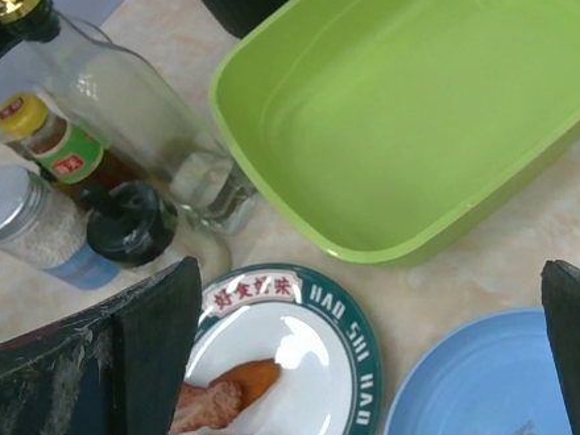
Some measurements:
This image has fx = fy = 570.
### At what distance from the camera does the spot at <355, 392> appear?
About 41.3 cm

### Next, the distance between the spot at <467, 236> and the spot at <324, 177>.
About 14.4 cm

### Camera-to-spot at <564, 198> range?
About 42.4 cm

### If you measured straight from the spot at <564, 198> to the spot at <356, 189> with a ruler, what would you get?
About 17.6 cm

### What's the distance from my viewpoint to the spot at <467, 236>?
About 44.3 cm

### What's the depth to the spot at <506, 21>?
About 51.9 cm

